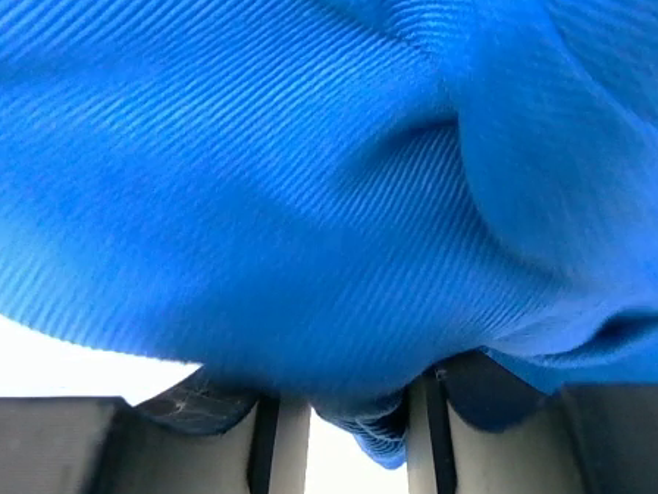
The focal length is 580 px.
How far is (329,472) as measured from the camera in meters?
0.20

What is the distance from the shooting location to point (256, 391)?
8.2 cm

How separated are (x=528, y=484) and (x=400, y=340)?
6.4 centimetres

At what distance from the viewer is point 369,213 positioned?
0.346ft

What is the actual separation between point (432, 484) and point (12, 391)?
0.17 metres

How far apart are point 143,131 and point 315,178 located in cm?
3.0

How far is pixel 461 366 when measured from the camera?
0.296 feet

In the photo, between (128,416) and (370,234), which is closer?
(128,416)

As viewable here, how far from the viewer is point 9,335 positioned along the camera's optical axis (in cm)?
19.6

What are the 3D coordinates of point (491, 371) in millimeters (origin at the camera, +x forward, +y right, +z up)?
(88, 25, -19)

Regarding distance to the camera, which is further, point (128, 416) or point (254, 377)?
point (254, 377)

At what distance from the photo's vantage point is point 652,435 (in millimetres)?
31

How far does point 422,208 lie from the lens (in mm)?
106

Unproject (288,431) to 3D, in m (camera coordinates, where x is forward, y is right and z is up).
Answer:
(0.097, -0.007, -0.030)

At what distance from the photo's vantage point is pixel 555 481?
0.124 ft

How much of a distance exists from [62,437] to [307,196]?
0.236 ft

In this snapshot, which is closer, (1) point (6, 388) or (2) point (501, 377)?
(2) point (501, 377)

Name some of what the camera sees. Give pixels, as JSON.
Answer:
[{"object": "trousers", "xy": [334, 134]}]
